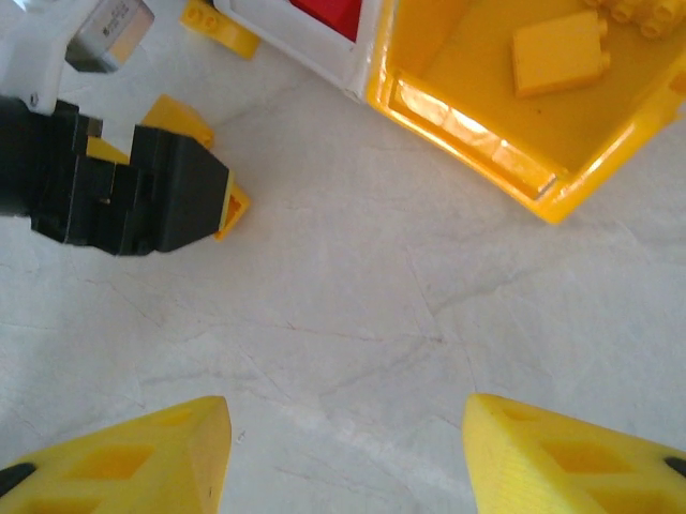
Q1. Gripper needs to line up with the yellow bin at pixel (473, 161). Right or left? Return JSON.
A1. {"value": "right"}

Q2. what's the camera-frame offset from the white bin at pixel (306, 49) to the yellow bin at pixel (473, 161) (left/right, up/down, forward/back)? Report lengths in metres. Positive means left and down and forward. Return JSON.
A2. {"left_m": -0.085, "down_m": 0.069, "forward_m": -0.028}

